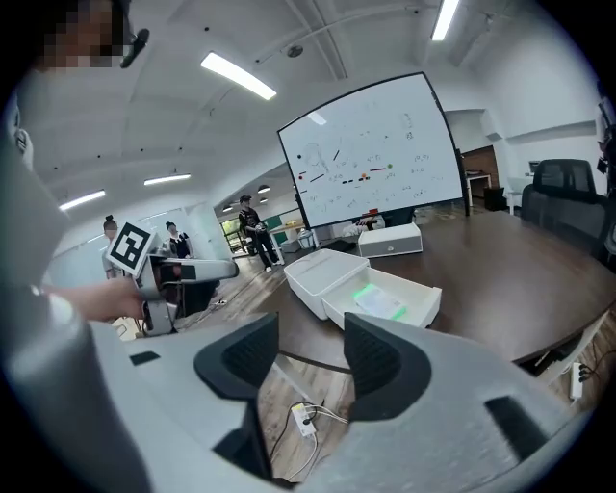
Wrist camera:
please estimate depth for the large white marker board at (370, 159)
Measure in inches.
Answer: roughly 31.5 inches
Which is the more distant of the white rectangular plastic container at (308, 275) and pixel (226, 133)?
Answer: pixel (226, 133)
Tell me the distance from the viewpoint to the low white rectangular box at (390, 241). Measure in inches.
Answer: roughly 20.9 inches
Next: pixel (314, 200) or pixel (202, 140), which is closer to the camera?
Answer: pixel (314, 200)
